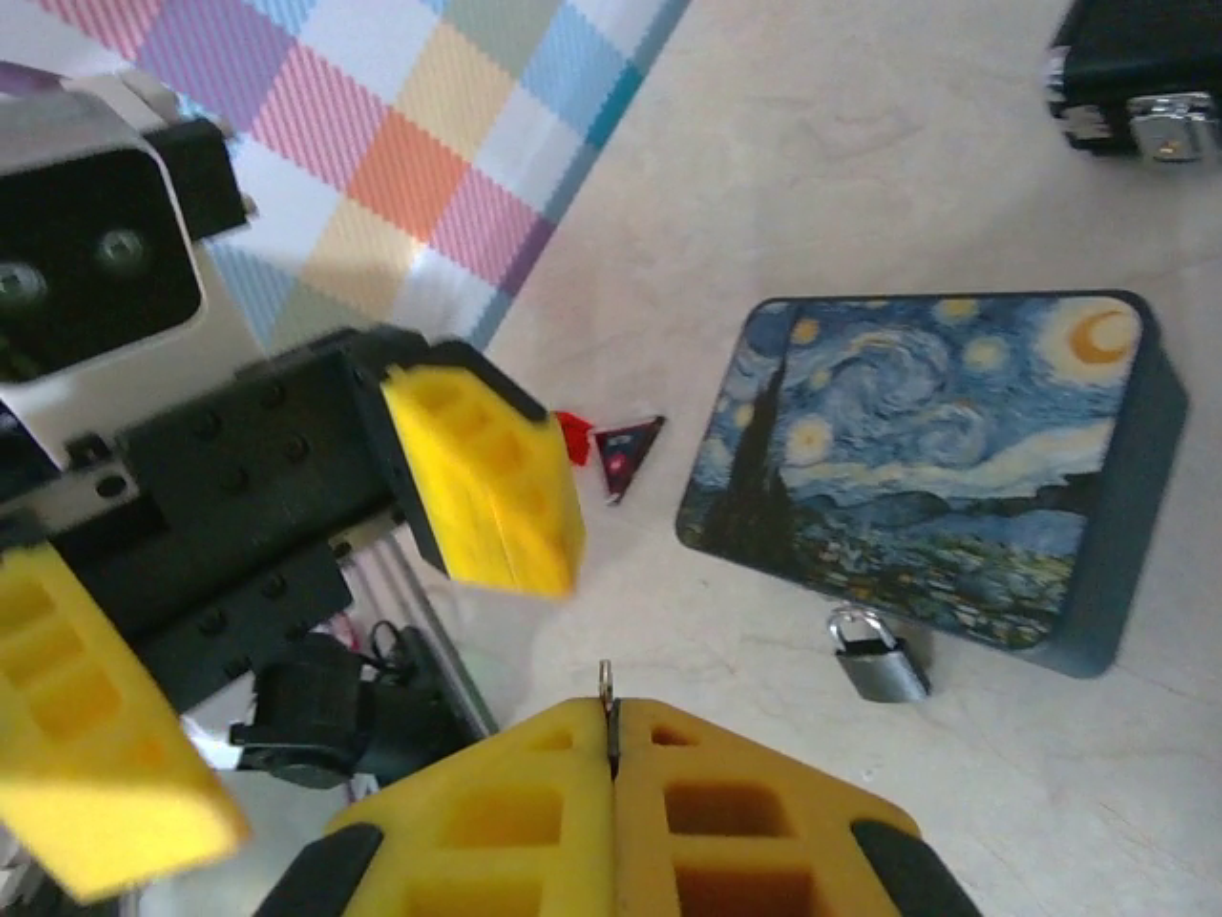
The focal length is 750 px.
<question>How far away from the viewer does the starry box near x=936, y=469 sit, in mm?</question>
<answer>277 mm</answer>
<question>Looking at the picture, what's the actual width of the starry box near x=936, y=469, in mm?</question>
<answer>128 mm</answer>
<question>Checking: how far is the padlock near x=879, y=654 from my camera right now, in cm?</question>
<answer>31.6 cm</answer>
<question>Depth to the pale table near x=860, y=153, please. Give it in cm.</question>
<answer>46.1 cm</answer>
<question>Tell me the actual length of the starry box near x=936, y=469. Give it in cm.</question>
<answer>18.4 cm</answer>
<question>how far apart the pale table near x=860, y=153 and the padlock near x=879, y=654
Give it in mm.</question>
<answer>311 mm</answer>
